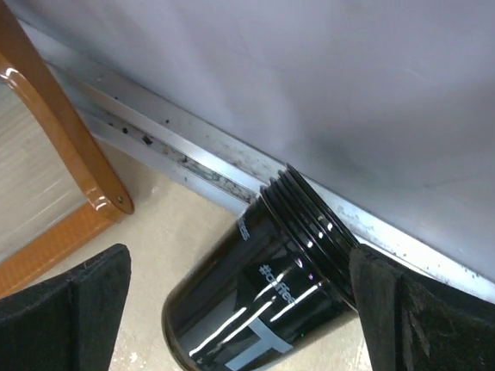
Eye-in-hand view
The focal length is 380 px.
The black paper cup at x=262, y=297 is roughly 2.6 inches across.
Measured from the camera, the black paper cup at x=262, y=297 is 6.7 inches away.
